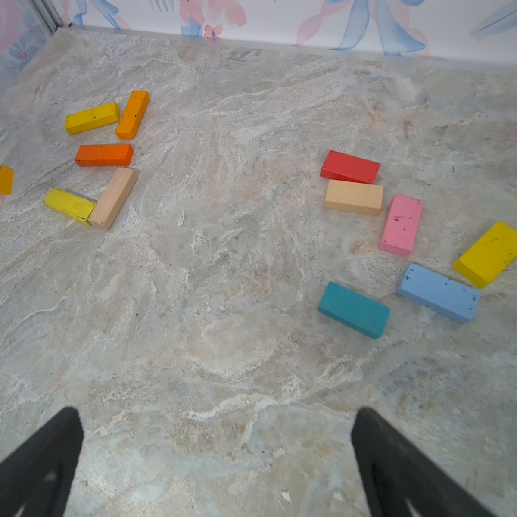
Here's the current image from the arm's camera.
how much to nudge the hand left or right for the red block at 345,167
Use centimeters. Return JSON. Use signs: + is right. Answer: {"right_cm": 14.9}
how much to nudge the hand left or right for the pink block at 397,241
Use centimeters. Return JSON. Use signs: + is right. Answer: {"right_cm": 18.4}
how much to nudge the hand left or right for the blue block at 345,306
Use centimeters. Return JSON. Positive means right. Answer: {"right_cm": 12.3}
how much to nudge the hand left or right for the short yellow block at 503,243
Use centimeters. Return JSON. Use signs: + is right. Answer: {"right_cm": 27.4}
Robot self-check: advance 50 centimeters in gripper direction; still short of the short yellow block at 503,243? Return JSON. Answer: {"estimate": false}
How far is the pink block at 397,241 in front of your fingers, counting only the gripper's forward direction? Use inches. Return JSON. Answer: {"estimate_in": 8.6}
